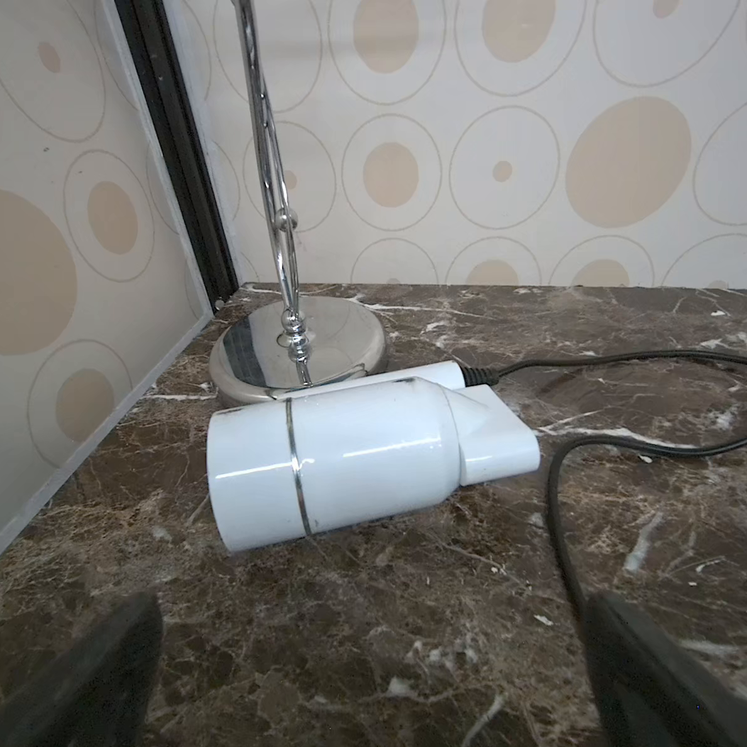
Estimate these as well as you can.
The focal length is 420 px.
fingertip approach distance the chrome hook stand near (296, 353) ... 9.6 in
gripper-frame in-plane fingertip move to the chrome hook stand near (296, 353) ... 2.3 in left, 1.9 in down
